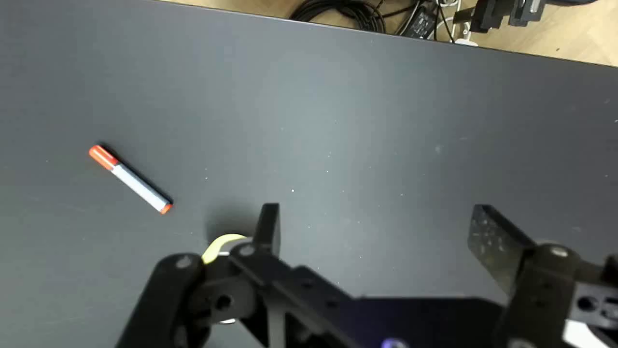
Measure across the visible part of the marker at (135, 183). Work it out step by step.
Real span ≈ 13.0 cm
Edges: (91, 147), (168, 210)
Span in the image = sqrt((168 - 91)^2 + (210 - 147)^2) = 99 px
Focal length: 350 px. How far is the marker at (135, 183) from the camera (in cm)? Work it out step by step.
Depth = focal length * real span / span in the image = 350 * 13.0 / 99 = 46.0 cm
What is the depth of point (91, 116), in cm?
47.3
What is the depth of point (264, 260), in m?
0.110
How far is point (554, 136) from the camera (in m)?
0.421
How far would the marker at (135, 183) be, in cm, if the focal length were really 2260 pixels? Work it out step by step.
Depth = focal length * real span / span in the image = 2260 * 13.0 / 99 = 296.8 cm
